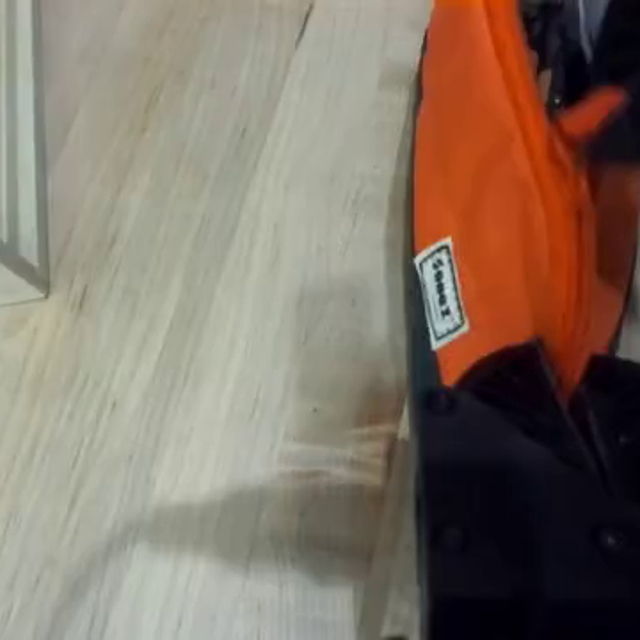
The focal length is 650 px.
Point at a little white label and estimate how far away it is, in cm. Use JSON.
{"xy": [434, 260], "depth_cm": 23.3}
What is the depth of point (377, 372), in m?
0.276
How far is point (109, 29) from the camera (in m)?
0.329
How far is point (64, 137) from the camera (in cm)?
30.9
